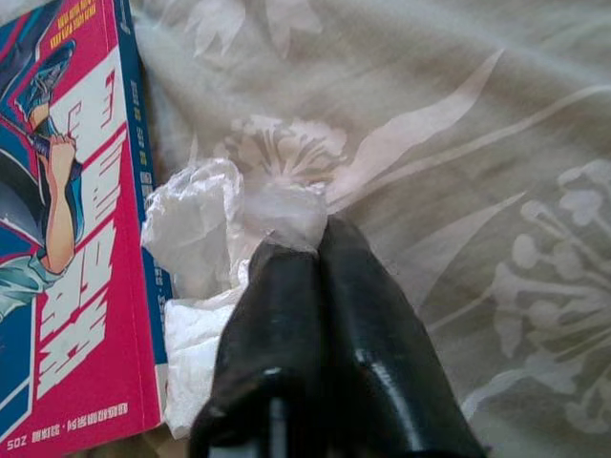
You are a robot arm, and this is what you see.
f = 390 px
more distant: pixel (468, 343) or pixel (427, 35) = pixel (427, 35)
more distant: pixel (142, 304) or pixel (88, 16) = pixel (88, 16)
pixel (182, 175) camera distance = 127 millimetres
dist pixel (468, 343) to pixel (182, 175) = 102 millimetres
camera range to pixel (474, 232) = 111 millimetres
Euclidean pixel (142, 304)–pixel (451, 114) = 116 millimetres
